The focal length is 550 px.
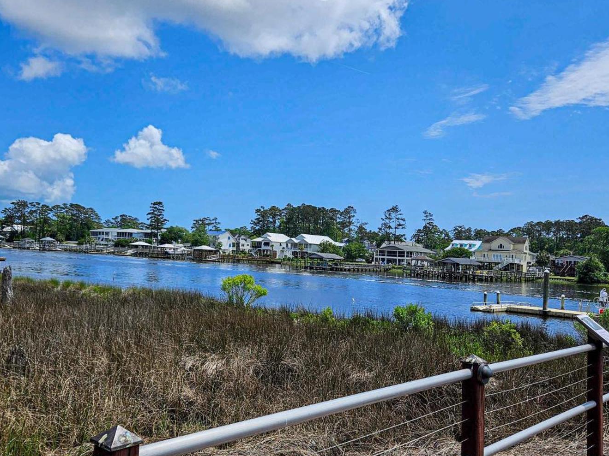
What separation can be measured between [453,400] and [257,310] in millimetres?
7313

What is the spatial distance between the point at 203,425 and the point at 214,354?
7.68ft

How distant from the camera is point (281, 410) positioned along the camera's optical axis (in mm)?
6476

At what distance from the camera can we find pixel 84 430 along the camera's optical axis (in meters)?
4.90

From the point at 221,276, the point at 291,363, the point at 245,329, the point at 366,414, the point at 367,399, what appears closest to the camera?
the point at 367,399

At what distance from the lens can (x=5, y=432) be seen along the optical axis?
14.8 ft

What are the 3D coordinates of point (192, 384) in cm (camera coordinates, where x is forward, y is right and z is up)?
(681, -140, -196)

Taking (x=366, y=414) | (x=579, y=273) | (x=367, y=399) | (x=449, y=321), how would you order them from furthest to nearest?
(x=579, y=273), (x=449, y=321), (x=366, y=414), (x=367, y=399)

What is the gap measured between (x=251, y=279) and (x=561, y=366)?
33.6ft

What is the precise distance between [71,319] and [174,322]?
6.11 ft

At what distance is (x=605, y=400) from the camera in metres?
3.99

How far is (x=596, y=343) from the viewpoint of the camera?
386cm

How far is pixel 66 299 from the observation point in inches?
543

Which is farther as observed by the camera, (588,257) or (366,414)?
(588,257)

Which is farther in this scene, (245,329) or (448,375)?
(245,329)

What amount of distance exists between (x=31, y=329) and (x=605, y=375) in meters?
8.77

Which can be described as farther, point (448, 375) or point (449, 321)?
point (449, 321)

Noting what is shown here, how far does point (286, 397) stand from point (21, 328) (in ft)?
15.5

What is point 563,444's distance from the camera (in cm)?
600

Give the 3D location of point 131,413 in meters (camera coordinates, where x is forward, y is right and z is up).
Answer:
(5.45, -1.74, -1.87)

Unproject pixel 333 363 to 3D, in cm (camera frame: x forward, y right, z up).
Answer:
(814, 42, -200)

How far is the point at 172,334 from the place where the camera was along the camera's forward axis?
9.18 meters

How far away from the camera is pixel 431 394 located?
7.35 metres
